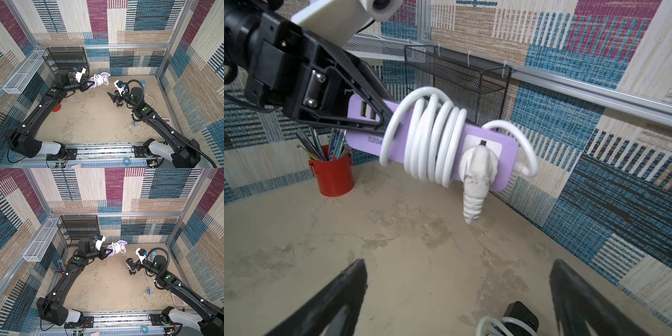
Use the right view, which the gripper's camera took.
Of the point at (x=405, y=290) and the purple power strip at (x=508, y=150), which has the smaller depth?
the purple power strip at (x=508, y=150)
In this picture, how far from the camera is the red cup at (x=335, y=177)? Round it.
56 cm
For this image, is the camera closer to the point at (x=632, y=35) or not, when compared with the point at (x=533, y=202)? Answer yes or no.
yes
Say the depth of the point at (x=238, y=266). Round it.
41 cm
